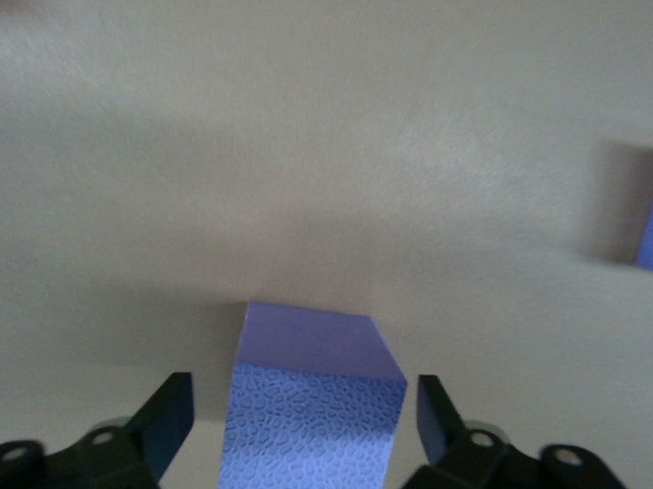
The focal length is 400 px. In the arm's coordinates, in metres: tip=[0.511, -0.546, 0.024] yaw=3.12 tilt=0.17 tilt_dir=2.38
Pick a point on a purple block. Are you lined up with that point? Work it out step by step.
Purple block: pixel (311, 402)
Spot straight below the gripper: (304, 398)
Error right in the image ≈ 0.002 m
Error up in the image ≈ 0.017 m
Image right, in the arm's axes = (cos(yaw), sin(yaw)) = (cos(3.12), sin(3.12)) = (-1.000, 0.022)
Image up, in the arm's axes = (-sin(yaw), cos(yaw)) = (-0.022, -1.000)
Move = error right · image right + error up · image up = 0.002 · (-1.000, 0.022) + 0.017 · (-0.022, -1.000) = (-0.002, -0.017) m
Goal = tip + move = (0.511, -0.546) + (-0.002, -0.017) = (0.509, -0.563) m
Distance to move = √((-0.002)² + (-0.017)²) = 0.017 m
Lined up (within 0.02 m)? 0.017 < 0.02, so yes
